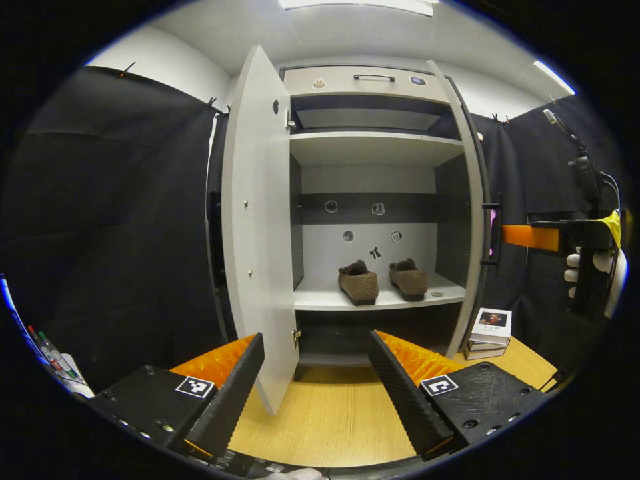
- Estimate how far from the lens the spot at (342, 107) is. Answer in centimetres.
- I'd say 52 centimetres.
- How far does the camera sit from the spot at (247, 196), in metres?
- Its depth is about 0.25 metres.
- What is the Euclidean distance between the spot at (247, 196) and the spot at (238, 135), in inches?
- About 3 inches.
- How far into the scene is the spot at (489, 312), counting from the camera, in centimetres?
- Around 62 centimetres.
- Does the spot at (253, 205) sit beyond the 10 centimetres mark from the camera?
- Yes
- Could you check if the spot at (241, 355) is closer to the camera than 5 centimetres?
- No
